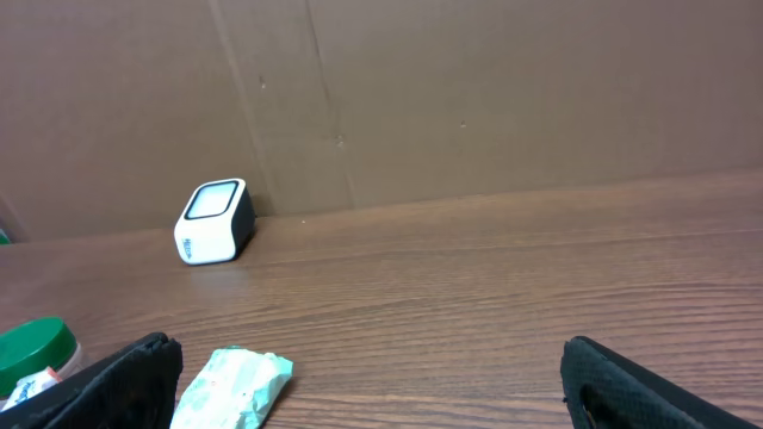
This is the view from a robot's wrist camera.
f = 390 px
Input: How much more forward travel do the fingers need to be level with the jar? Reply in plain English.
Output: Around 6.3 inches to go.
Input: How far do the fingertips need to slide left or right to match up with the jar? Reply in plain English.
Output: Estimate: 10.6 inches left.
